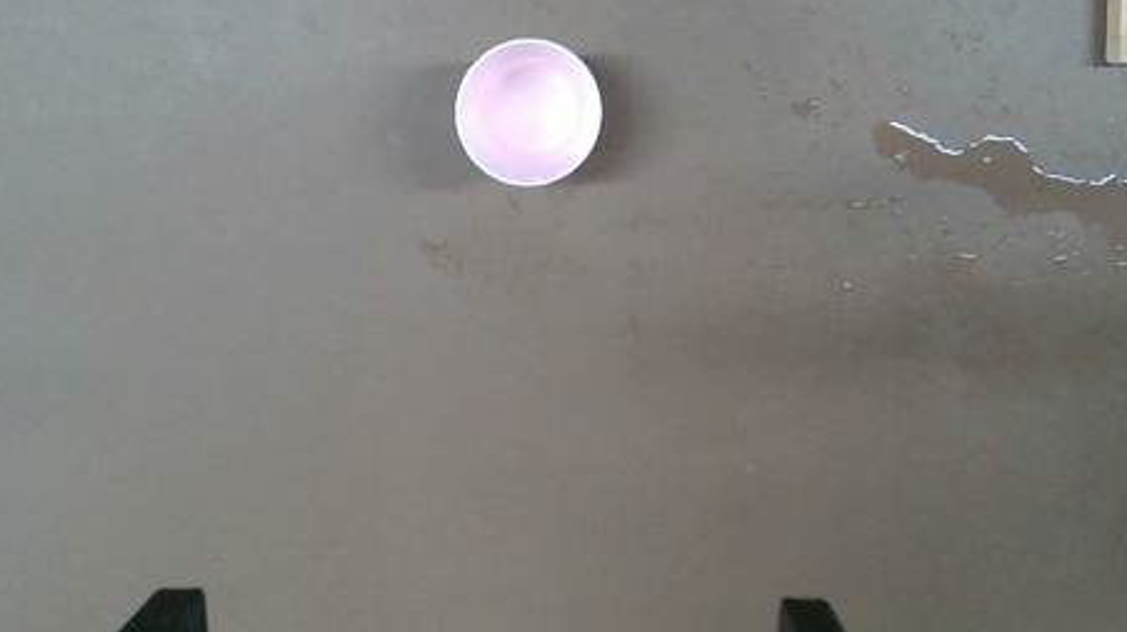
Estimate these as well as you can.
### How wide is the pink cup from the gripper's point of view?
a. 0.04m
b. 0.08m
b

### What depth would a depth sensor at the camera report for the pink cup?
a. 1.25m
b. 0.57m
b

